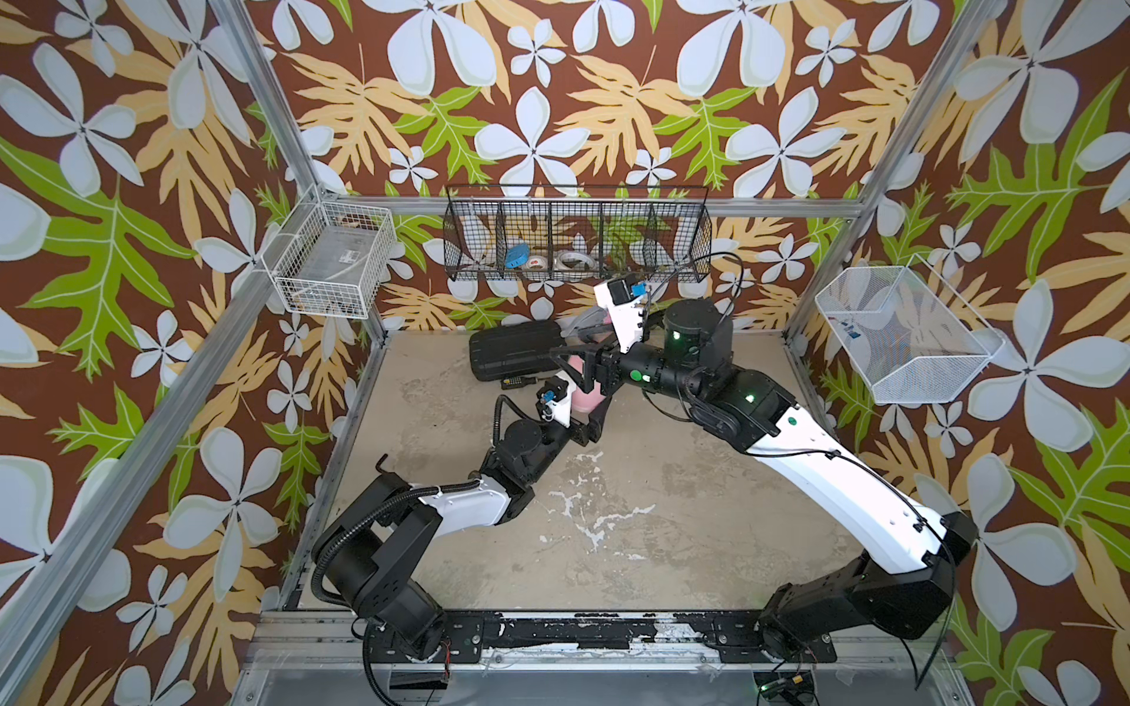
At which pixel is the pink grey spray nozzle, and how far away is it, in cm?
(591, 325), 65.0 cm
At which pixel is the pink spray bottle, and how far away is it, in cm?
(582, 402), 75.1 cm
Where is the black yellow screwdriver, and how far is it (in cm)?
(509, 382), 109.3 cm
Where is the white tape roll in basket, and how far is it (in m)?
(571, 260), 1.007 m
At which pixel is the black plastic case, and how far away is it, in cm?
(514, 349), 111.6 cm
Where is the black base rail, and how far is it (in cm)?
(464, 639), 75.2 cm
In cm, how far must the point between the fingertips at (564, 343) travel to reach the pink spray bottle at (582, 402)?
16.3
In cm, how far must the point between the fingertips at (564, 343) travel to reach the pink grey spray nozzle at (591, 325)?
6.0
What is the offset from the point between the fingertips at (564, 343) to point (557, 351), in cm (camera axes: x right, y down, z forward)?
-0.9, 1.3, -4.2
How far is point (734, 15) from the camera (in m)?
0.71
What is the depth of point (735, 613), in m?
0.79
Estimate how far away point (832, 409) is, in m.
1.10
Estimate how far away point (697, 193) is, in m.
0.93
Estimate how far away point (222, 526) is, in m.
0.69
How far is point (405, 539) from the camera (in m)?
0.46
